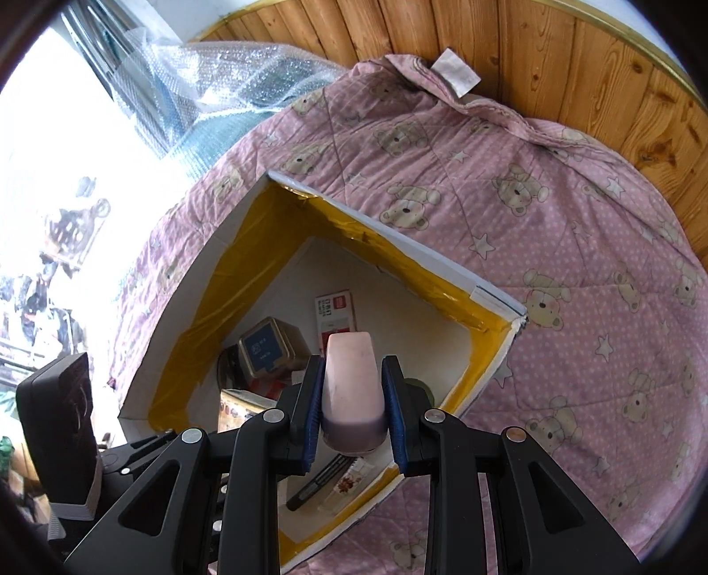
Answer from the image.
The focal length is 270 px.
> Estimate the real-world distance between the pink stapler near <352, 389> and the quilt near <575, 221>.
It comes to 30.2 centimeters.
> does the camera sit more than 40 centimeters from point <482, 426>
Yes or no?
No
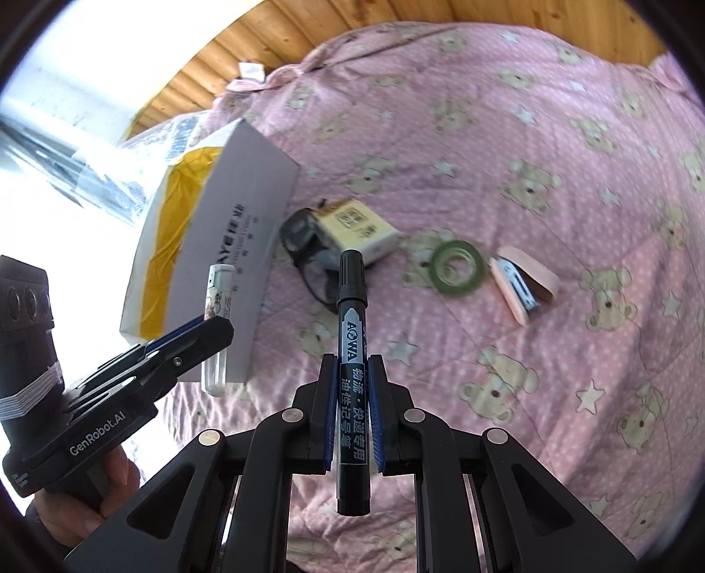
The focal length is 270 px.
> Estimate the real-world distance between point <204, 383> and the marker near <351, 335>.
It comes to 10.2 centimeters.
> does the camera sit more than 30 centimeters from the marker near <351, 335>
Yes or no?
No
